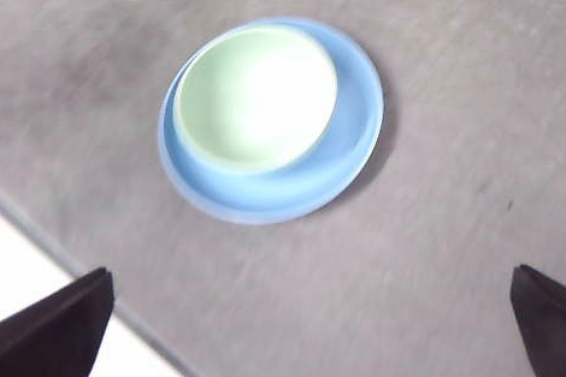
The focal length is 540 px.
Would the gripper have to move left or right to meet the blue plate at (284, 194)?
Left, I think.

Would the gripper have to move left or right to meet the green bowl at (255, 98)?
Left, I think.

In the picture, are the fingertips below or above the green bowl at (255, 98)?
The fingertips appear below the green bowl at (255, 98) in the picture.

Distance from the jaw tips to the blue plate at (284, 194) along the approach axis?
311mm from the fingertips.

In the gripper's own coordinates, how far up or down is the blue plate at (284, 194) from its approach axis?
Move the gripper 126mm down.

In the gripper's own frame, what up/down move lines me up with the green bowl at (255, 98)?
You'd move 59mm down.

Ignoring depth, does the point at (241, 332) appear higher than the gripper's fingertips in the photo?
No.

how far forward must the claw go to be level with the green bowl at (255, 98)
374mm.

